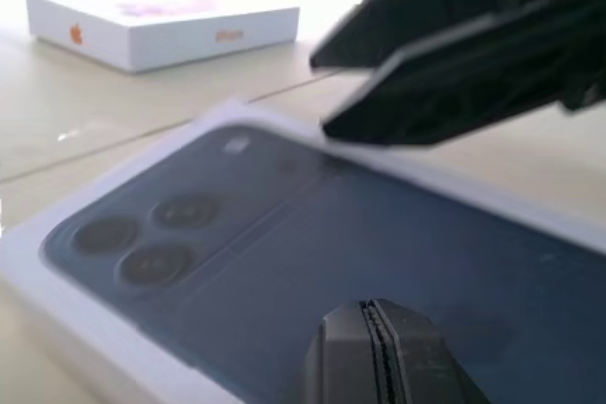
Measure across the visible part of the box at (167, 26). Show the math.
True span ≈ 20.0 cm
Endpoints: (30, 29), (296, 25)
Apparent span = √((296 − 30)² + (29 − 25)²) = 266 px
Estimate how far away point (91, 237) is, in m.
0.137
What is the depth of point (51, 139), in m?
0.245
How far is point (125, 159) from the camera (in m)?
0.241
